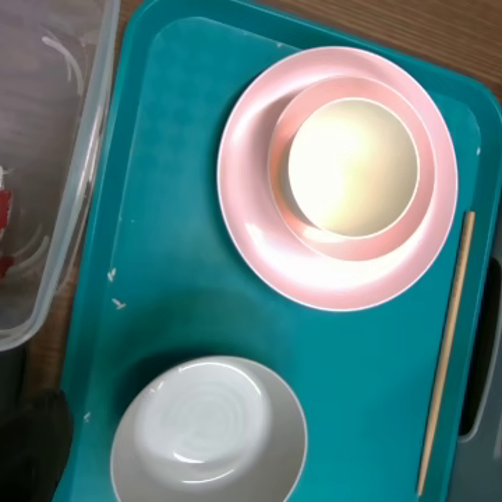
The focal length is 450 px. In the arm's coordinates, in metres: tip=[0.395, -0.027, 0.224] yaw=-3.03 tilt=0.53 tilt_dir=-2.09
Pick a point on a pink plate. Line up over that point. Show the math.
Pink plate: at (326, 283)
Spot straight below the gripper: (181, 289)
Offset right in the picture ≈ 0.104 m
Offset up in the picture ≈ 0.002 m
Picture right, in the arm's axes = (cos(yaw), sin(yaw)) = (cos(-3.03), sin(-3.03)) = (-0.994, -0.111)
Picture up, in the arm's axes = (-sin(yaw), cos(yaw)) = (0.111, -0.994)
Move = offset right × picture right + offset up × picture up = 0.104 × (-0.994, -0.111) + 0.002 × (0.111, -0.994) = (-0.103, -0.014) m
Goal = tip + move = (0.395, -0.027) + (-0.103, -0.014) = (0.292, -0.041) m
Distance to move = √((-0.103)² + (-0.014)²) = 0.104 m
Lined up before moving (within 0.02 m)? 0.104 ≥ 0.02, so no
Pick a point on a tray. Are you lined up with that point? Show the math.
Tray: at (354, 360)
Spot straight below the gripper: (181, 289)
Offset right in the picture ≈ 0.133 m
Offset up in the picture ≈ -0.060 m
Picture right, in the arm's axes = (cos(yaw), sin(yaw)) = (cos(-3.03), sin(-3.03)) = (-0.994, -0.111)
Picture up, in the arm's axes = (-sin(yaw), cos(yaw)) = (0.111, -0.994)
Move = offset right × picture right + offset up × picture up = 0.133 × (-0.994, -0.111) + (-0.060) × (0.111, -0.994) = (-0.139, 0.045) m
Goal = tip + move = (0.395, -0.027) + (-0.139, 0.045) = (0.256, 0.018) m
Distance to move = √((-0.139)² + 0.045²) = 0.146 m
Lined up (within 0.02 m)? 0.146 ≥ 0.02, so no
